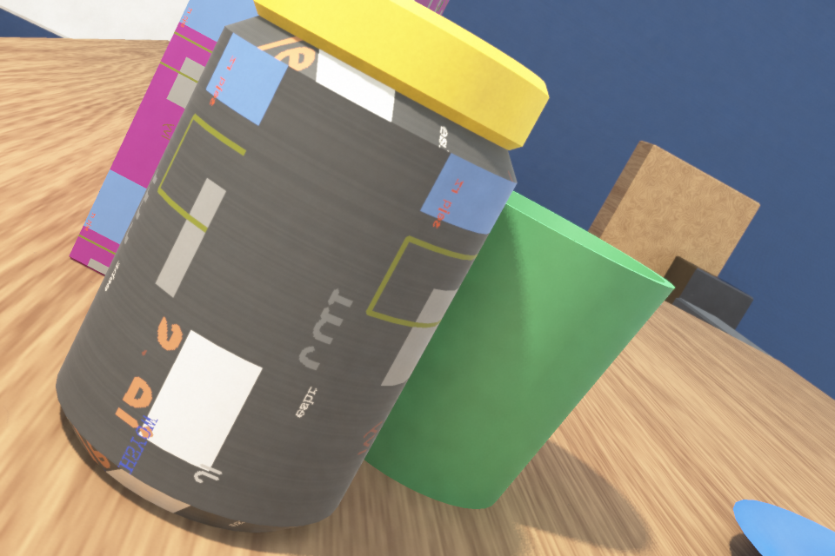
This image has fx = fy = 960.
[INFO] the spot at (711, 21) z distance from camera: 2.940m.
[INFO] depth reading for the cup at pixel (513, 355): 0.242m.
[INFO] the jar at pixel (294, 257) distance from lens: 0.170m.
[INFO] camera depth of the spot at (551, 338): 0.241m.
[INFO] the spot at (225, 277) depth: 0.172m.
